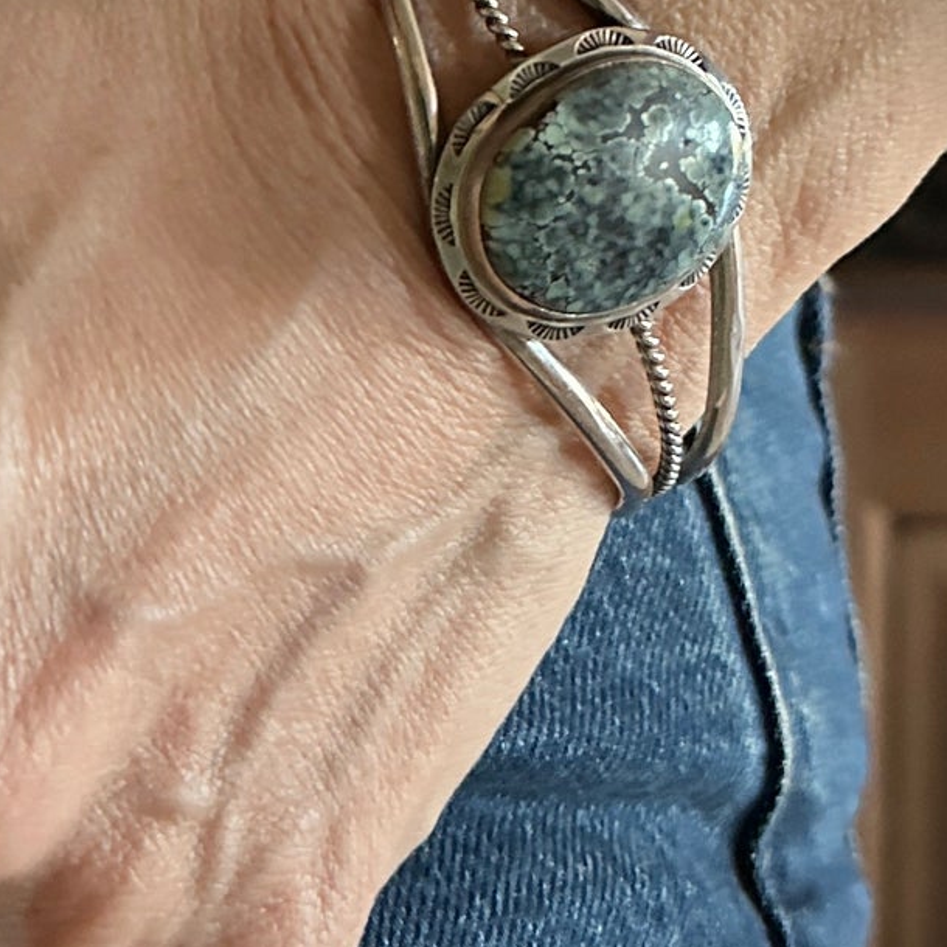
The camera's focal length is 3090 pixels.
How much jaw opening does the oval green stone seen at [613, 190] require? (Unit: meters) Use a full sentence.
The oval green stone seen at [613, 190] has a width of 0.025 meters.
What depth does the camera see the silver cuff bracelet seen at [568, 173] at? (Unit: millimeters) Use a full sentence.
In this image, the depth of the silver cuff bracelet seen at [568, 173] is roughly 268 millimeters.
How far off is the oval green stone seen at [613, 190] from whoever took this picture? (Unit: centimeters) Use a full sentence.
The distance from the camera to the oval green stone seen at [613, 190] is 26.9 centimeters.
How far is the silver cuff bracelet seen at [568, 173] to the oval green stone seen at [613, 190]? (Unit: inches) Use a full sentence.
The Euclidean distance from the silver cuff bracelet seen at [568, 173] to the oval green stone seen at [613, 190] measures 0.2 inches.
